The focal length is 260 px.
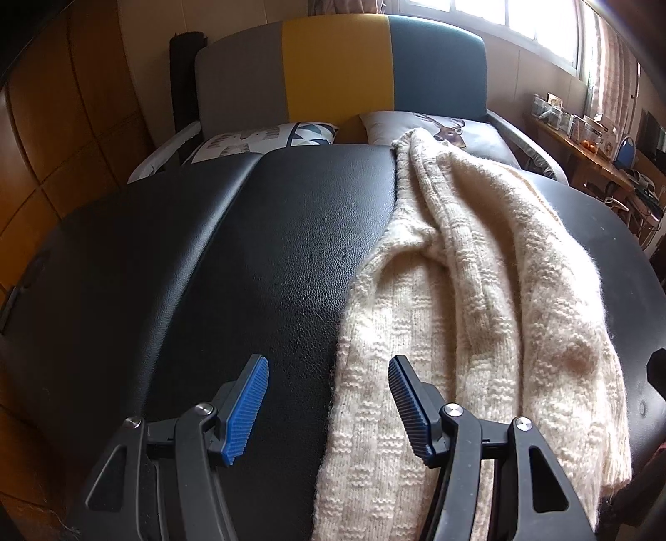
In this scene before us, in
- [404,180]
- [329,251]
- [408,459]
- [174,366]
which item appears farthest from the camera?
[404,180]

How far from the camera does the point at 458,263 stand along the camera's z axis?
0.173 metres

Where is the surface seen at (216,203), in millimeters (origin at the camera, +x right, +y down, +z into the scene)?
(-155, -121, 321)

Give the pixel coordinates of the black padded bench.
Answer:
(271, 258)

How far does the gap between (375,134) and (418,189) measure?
1.742 feet

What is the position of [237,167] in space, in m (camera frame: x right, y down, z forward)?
(-0.153, -0.208, 0.382)

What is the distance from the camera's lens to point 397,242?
0.705ft

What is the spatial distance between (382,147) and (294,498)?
462 millimetres

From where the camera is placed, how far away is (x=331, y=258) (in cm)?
23.9

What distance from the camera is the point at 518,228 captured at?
5.76 inches

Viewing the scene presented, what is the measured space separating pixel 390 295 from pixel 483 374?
91 mm

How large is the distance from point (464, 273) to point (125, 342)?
0.312 meters

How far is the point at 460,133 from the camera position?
596 millimetres

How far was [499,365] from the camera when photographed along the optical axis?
117mm

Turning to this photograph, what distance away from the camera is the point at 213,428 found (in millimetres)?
72

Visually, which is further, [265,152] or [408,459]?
[265,152]

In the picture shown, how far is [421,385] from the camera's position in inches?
3.61

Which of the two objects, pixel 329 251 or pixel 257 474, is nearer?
pixel 257 474
